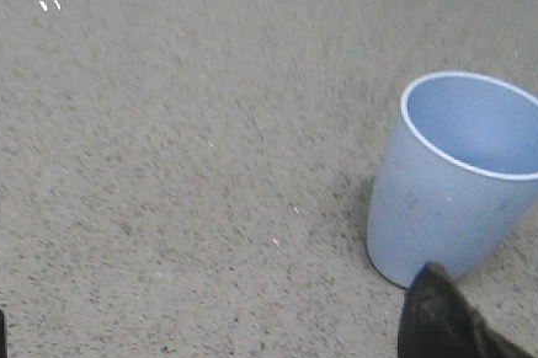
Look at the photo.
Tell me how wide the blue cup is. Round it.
~0.07m.
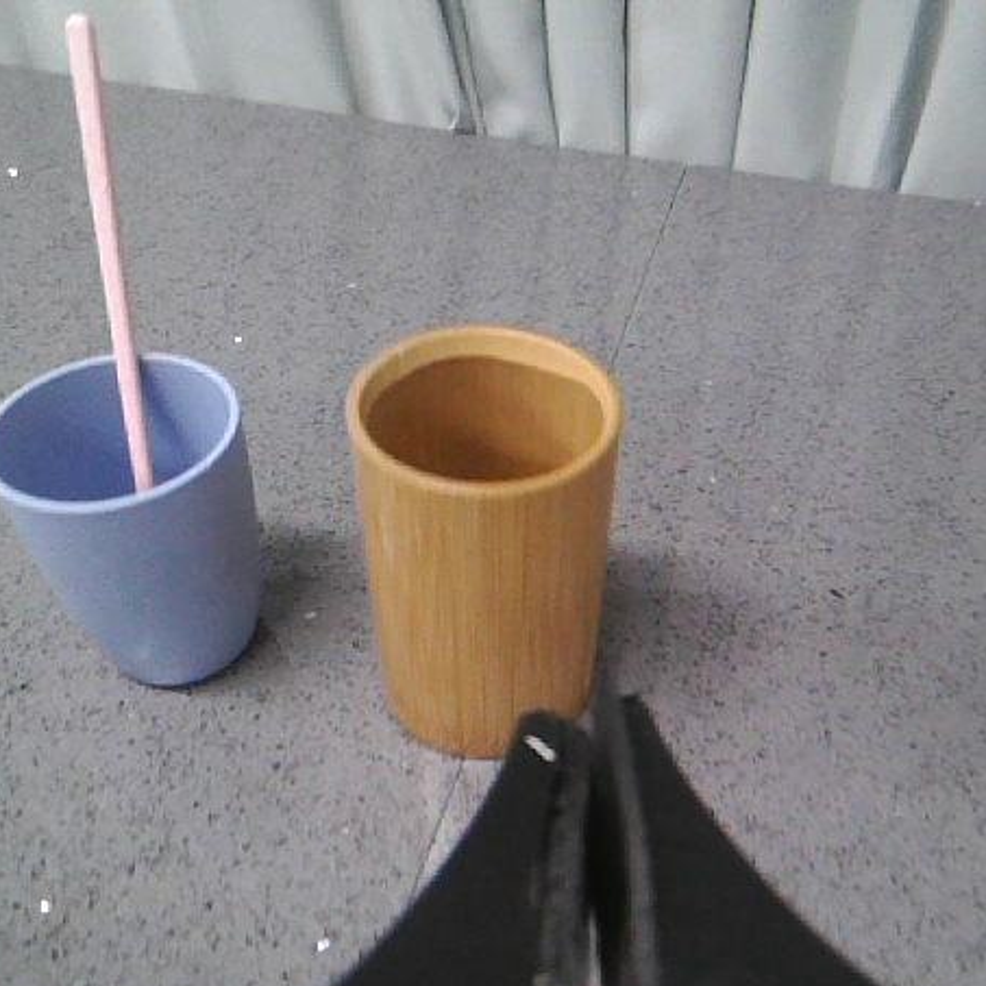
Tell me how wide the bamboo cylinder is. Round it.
~0.07m.
